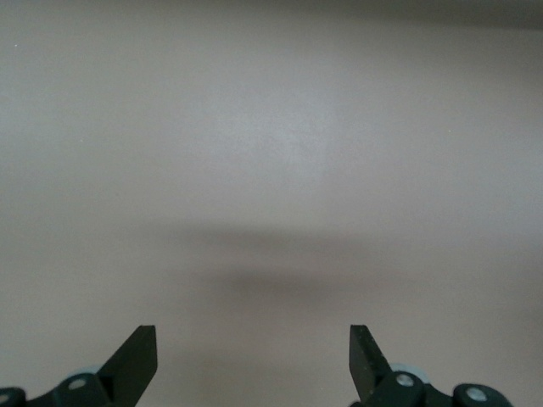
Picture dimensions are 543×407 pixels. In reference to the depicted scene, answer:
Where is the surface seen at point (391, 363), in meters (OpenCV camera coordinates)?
(0.192, 0.255, 0.534)

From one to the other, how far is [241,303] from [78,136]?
36.5cm

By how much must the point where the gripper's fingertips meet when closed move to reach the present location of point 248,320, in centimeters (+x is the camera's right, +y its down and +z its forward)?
(-3.2, 12.1, 36.7)

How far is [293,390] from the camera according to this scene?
54.1 centimetres

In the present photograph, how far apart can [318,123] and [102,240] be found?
0.386 m

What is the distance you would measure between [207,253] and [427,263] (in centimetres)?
34.9

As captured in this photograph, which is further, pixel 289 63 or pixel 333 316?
pixel 333 316

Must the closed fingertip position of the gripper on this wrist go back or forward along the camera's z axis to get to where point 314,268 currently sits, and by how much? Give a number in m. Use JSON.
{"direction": "forward", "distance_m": 0.359}

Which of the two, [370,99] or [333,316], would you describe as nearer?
[370,99]

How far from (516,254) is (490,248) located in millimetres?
42

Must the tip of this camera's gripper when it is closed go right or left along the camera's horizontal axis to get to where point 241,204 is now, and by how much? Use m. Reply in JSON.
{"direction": "left", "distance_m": 0.041}

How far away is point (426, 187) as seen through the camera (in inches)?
19.94

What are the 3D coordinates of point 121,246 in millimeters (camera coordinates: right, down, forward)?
(-243, 62, 521)

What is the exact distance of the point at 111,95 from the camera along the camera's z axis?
19.57 inches

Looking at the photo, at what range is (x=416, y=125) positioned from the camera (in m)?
0.496

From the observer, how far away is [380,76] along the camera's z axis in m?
0.489

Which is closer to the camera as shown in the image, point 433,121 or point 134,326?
point 433,121

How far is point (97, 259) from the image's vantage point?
1.717 ft

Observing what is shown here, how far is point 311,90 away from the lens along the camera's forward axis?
1.616ft

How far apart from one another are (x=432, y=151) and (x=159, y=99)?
16.63 inches

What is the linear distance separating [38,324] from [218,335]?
0.296m

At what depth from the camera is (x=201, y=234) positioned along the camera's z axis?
52.0cm

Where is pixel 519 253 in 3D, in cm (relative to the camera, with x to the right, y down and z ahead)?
(38.8, 7.3, 51.5)

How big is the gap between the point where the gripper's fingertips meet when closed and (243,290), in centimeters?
37.2

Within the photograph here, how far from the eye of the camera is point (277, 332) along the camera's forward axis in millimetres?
532
